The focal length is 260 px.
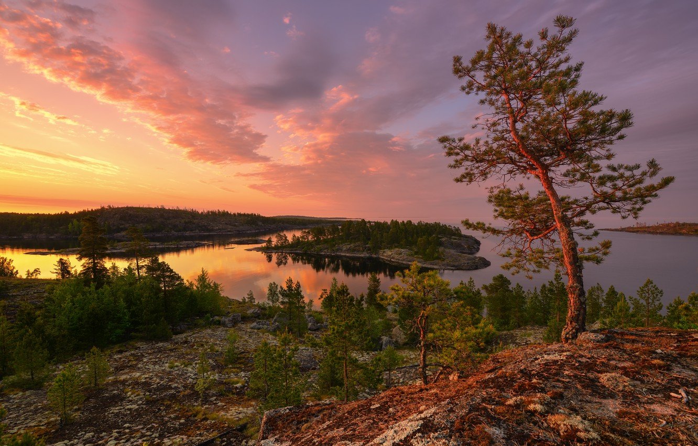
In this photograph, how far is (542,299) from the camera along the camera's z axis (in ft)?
205

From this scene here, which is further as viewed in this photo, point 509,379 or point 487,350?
point 487,350

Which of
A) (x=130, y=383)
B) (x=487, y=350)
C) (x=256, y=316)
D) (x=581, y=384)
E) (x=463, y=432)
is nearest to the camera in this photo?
(x=463, y=432)

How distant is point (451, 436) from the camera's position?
15.1 feet

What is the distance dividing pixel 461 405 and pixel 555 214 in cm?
1019

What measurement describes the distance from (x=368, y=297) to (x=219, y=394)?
4843 centimetres

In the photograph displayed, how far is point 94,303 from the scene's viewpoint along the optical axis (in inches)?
1251

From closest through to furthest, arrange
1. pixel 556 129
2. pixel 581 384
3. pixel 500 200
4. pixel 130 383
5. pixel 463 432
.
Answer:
pixel 463 432 → pixel 581 384 → pixel 556 129 → pixel 500 200 → pixel 130 383

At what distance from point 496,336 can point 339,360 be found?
4445cm

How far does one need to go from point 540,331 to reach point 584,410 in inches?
2400

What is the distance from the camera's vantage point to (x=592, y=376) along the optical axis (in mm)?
6270

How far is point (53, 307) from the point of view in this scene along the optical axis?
30578 mm

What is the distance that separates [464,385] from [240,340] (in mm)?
40045

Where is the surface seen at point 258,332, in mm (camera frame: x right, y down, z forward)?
(-15793, 19089, 45000)

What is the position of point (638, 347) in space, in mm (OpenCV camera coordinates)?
(8562, 3665, 7617)

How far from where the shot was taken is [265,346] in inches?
750

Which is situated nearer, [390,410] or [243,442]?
[390,410]

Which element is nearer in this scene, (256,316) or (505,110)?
(505,110)

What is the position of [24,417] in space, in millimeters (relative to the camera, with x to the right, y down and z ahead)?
(-22135, 13238, 17562)

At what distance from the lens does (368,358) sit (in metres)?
38.6

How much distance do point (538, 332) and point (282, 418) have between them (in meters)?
60.8

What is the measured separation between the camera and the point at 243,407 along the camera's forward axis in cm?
1988

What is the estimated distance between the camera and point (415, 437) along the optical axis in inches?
189
